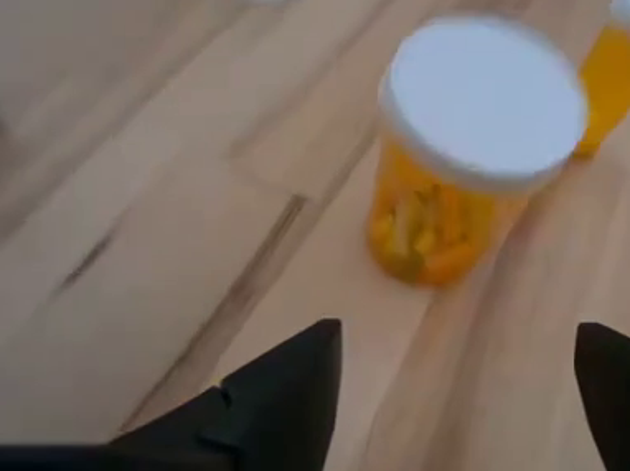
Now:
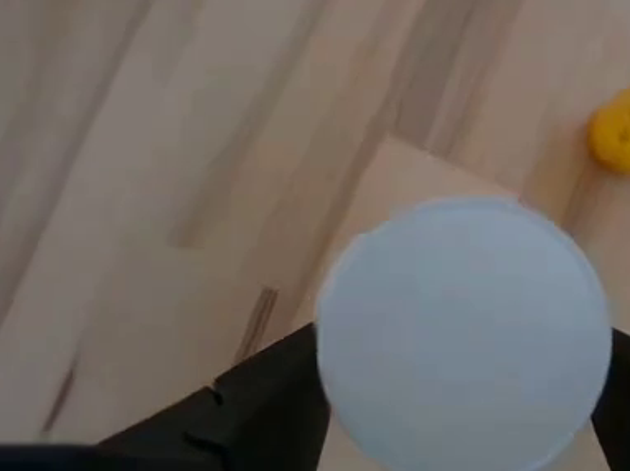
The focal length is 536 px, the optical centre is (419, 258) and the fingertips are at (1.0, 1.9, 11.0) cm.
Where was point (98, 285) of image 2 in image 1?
[151, 176]
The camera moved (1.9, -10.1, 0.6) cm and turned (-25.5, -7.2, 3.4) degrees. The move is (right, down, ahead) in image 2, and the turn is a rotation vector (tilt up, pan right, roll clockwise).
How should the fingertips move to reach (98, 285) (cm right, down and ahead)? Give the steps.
Same point in image 1: (151, 176)
Lens distortion: small
With the camera's turn undone = (151, 176) rotated by (25.5, 7.2, -3.4) degrees = (180, -74)
Disparity in y = -74 - 285 = -359 px
Pixels from centre = -74 - 258 = -332 px
Depth = (focal length * move down - pixels from centre * move ahead) / disparity = (536 * (-10.1) - (-332) * 0.6) / (-359) = (-5413.6 - (-199.2)) / (-359) = -5214.4 / (-359) = 14.5 cm
Right of the camera = (x - centre x) * depth / focal length = (98 - 419) * 14.5 / 536 = -8.7 cm
Down from the camera = (y - centre y) * depth / focal length = (285 - 258) * 14.5 / 536 = 0.7 cm
From the fingertips = (right, down, depth) - fingertips = (-8.7, 0.7, 14.5) - (1.0, 1.9, 11.0) = (-9.7, -1.2, 3.5) cm
Would closing now pinch that exact spot? no
